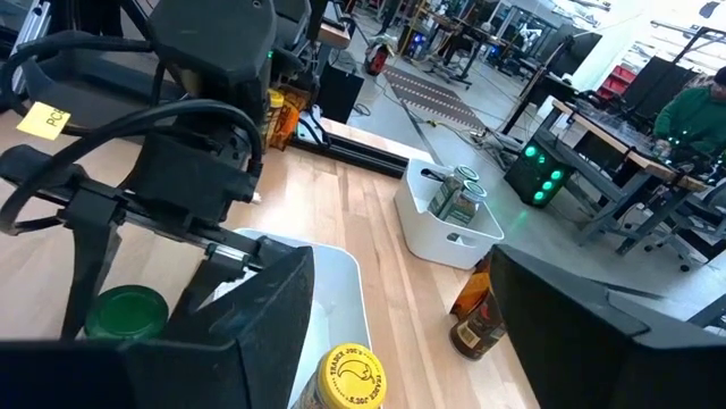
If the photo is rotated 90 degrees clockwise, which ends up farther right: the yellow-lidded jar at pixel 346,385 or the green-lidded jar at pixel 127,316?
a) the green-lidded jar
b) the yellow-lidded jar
a)
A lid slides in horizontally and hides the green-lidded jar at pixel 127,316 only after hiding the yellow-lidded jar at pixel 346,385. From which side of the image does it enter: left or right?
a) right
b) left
a)
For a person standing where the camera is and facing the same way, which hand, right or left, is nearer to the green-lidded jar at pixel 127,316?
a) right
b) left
b)
